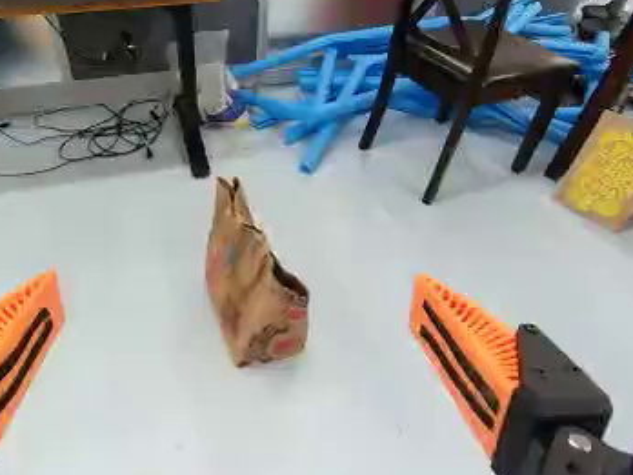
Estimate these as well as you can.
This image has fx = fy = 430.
**Measure how far pixel 459,193 and pixel 504,272 are from each other. Give it in feet. No need to be exact. Answer in a sentence.**
Between pixel 459,193 and pixel 504,272, the distance is 1 foot.

**How far is pixel 441,192 located from pixel 264,255 in feet? No need to be exact. Answer in a sentence.**
The estimated distance from pixel 264,255 to pixel 441,192 is 3 feet.

**Is pixel 541,270 nearer the camera than pixel 124,430, or is it the reverse? Answer in a sentence.**
Of pixel 541,270 and pixel 124,430, the lower depth value goes to pixel 124,430.

**Guess how far pixel 504,272 is from the lens. Give it in feet. No need to be exact. Answer in a sentence.**
Pixel 504,272 sits 5 feet from the camera.

**distance from pixel 124,430 to pixel 541,270 in feet? No need to be exact. Answer in a sentence.**
The straight-line distance between pixel 124,430 and pixel 541,270 is 4 feet.

